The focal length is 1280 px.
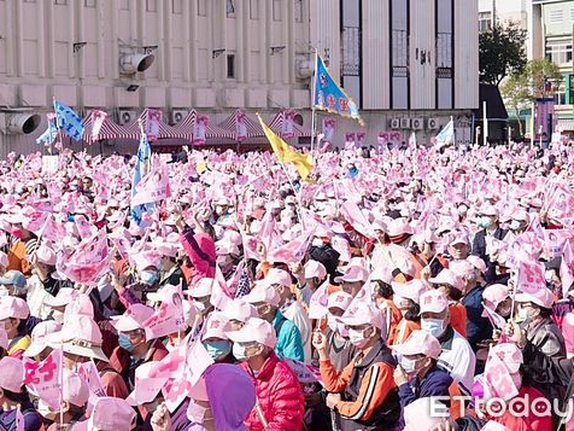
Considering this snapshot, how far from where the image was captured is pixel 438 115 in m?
59.4

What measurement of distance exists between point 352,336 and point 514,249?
4.29 m

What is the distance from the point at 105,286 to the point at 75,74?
3398 cm

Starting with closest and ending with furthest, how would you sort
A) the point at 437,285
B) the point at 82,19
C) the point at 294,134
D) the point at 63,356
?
the point at 63,356, the point at 437,285, the point at 82,19, the point at 294,134

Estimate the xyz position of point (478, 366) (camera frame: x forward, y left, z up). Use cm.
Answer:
(883, -132, -104)

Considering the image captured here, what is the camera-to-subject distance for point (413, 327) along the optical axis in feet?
27.2

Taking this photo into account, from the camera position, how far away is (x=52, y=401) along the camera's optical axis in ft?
20.7

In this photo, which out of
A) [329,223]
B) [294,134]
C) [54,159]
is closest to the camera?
[329,223]

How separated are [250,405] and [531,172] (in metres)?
18.4

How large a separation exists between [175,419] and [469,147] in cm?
3355

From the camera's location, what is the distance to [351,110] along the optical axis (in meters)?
26.7

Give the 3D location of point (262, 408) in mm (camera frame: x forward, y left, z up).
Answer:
(6969, 134, -1049)

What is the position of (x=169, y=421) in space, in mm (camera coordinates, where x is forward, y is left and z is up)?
(5950, 546, -957)

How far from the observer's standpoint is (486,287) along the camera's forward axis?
9.71 meters

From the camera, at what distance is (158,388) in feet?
21.3

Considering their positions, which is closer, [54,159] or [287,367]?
[287,367]

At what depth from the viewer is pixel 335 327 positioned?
8.08 m

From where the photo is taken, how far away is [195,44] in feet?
157

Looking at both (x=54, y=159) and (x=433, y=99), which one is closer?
(x=54, y=159)

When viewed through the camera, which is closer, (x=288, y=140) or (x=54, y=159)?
(x=54, y=159)

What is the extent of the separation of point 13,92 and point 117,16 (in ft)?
17.7

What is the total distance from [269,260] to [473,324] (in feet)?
7.57

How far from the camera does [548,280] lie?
35.0 ft
